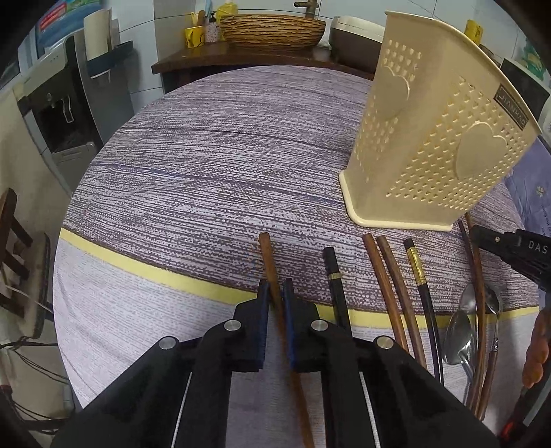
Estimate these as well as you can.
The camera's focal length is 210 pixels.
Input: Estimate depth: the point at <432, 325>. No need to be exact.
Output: Roughly 5 inches
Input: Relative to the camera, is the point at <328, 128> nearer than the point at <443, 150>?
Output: No
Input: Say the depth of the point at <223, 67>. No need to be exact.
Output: Roughly 20 inches
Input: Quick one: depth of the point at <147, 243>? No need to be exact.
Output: Roughly 5 inches
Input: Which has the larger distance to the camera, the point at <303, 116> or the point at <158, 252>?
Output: The point at <303, 116>
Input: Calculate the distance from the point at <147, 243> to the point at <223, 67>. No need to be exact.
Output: Roughly 26 inches
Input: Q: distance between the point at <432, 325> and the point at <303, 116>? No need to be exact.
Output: Roughly 10 inches
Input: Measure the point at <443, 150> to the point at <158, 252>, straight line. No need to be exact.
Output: Roughly 8 inches
